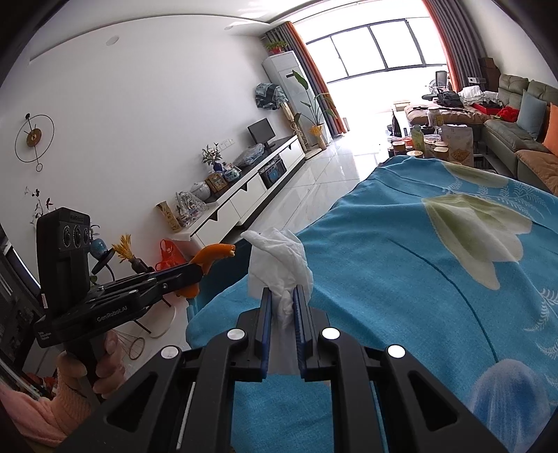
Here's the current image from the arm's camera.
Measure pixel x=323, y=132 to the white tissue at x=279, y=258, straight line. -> It's about 11.7 feet.
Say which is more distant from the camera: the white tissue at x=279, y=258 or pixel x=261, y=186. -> Pixel x=261, y=186 is more distant.
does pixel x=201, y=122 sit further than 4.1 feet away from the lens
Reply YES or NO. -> YES.
